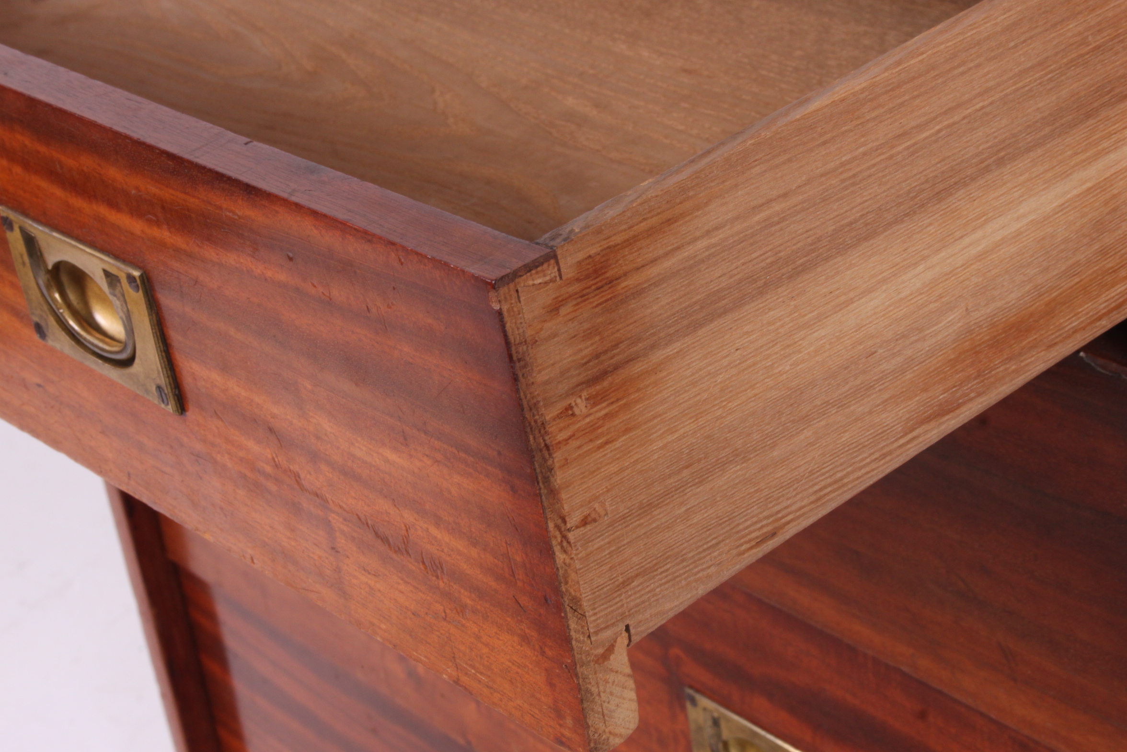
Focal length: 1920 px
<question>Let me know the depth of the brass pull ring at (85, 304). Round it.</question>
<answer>72 cm.</answer>
